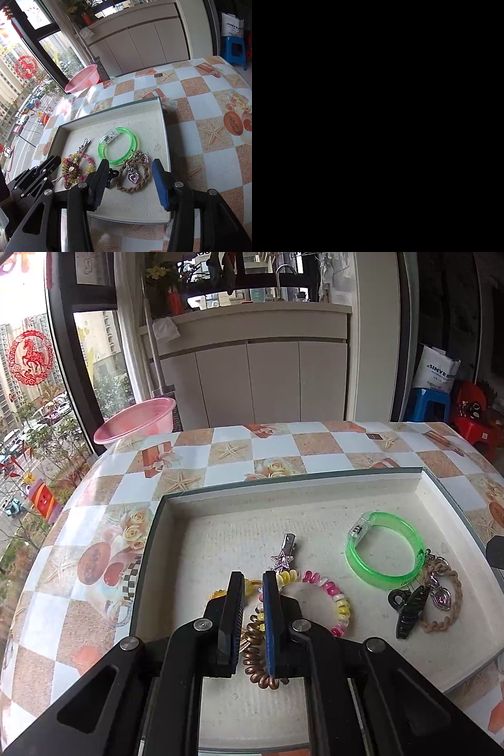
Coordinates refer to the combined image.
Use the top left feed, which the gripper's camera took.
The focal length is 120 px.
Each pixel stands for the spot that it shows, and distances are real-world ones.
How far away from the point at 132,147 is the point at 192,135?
0.10 meters

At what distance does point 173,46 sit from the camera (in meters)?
1.05

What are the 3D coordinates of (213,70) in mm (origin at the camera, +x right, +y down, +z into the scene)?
(244, -163, 242)

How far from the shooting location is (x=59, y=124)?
0.39 m

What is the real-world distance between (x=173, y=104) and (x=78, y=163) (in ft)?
0.80

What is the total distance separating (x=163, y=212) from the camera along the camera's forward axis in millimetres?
129

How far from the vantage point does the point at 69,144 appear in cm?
29.9

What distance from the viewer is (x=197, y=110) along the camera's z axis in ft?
0.66

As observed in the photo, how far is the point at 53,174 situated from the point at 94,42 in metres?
1.41

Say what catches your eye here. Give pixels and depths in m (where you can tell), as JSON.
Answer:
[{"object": "pink-and-yellow spiral tie", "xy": [89, 165]}, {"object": "brown spiral hair tie", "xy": [71, 171]}, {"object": "pink basin", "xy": [83, 79]}, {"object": "braided bracelet", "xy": [133, 189]}, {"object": "blue stool", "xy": [234, 48]}, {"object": "shallow white tray", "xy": [152, 205], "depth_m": 0.141}]

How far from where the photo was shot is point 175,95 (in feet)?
0.82

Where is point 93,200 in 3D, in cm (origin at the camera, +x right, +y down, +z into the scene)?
(-2.3, 5.0, 6.8)

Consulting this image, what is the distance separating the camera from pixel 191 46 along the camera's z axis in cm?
89.4

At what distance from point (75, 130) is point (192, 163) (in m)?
0.30

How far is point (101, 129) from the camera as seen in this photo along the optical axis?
276 mm

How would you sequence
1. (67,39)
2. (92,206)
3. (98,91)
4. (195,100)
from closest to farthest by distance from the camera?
1. (92,206)
2. (195,100)
3. (98,91)
4. (67,39)

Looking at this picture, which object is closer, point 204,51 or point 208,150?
point 208,150

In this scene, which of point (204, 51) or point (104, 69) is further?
point (104, 69)
